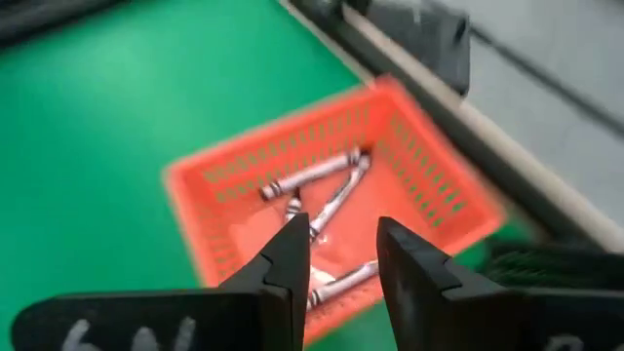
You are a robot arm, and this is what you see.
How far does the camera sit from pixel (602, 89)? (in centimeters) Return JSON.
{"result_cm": 138.5}

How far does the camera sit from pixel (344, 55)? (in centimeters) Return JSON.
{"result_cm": 29.7}

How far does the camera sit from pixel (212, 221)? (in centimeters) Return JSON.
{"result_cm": 19.5}

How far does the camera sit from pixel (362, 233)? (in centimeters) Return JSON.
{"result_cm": 22.3}

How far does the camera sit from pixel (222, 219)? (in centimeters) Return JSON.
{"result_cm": 21.6}

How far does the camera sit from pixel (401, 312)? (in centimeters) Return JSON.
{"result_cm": 8.3}

